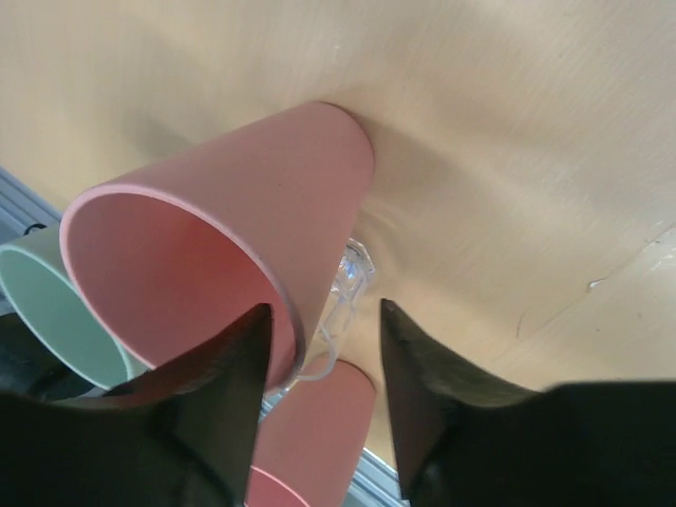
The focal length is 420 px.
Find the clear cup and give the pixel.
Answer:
(343,286)

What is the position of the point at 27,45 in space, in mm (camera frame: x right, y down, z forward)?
(-215, -145, 285)

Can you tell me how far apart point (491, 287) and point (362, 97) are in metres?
0.117

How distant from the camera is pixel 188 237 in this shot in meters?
0.175

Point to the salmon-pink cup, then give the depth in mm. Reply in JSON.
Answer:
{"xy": [244, 222], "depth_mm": 108}

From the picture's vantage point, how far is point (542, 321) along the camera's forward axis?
0.712 ft

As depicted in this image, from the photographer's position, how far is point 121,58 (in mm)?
251

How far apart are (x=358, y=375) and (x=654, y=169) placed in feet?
0.718

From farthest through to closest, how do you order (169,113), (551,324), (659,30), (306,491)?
1. (169,113)
2. (306,491)
3. (551,324)
4. (659,30)

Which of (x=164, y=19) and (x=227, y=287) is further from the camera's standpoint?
(x=164, y=19)

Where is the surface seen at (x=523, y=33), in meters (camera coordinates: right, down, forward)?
(0.067, -0.082, 0.152)

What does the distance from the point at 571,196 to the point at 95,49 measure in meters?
0.283

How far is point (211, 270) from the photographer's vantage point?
182mm

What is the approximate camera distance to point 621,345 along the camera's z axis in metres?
0.203

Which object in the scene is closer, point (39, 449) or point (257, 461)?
point (39, 449)

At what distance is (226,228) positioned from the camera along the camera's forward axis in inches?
4.08

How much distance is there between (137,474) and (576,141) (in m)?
0.178

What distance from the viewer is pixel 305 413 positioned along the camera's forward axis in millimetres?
271

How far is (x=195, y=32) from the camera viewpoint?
0.217m
